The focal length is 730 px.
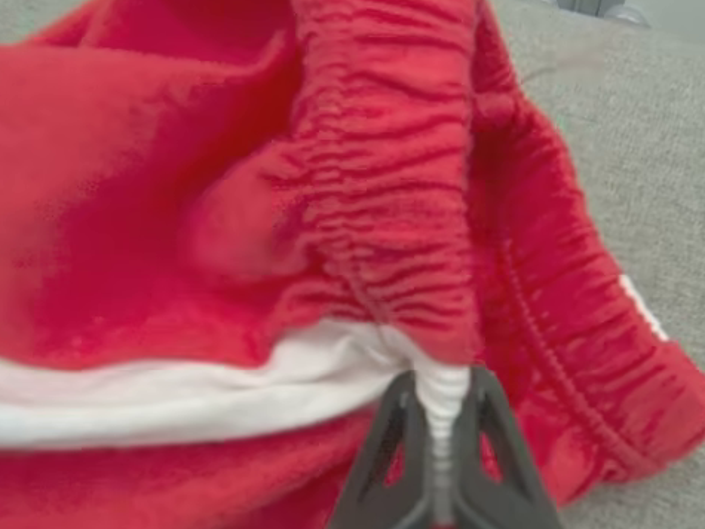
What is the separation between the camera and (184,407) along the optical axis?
104mm

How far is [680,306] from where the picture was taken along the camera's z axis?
160mm

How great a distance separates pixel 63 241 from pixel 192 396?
0.093 ft

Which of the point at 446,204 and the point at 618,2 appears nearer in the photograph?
the point at 446,204

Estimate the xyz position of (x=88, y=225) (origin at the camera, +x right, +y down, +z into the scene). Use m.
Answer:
(-0.037, -0.005, 0.108)

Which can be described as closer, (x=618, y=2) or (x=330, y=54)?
(x=330, y=54)

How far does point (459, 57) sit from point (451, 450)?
1.97 inches

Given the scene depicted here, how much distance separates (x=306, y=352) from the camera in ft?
0.35

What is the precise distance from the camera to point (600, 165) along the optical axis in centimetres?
19.7

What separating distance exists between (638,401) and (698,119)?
5.32 inches

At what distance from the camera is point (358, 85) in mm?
96

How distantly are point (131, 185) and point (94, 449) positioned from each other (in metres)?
0.04

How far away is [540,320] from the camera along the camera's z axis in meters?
0.12

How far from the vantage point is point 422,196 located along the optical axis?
0.308ft

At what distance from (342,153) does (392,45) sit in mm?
16

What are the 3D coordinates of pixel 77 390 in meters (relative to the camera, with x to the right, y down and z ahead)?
(-0.038, 0.018, 0.104)

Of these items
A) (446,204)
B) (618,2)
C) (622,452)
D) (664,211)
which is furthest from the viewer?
(618,2)

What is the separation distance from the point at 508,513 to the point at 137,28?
0.311 ft

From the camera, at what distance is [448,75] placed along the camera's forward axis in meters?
0.10

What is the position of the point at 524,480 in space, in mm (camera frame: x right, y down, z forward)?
(19, 24, 79)

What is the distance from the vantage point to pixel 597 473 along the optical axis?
119 millimetres

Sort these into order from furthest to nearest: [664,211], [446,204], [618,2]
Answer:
[618,2], [664,211], [446,204]

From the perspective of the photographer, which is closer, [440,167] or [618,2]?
[440,167]
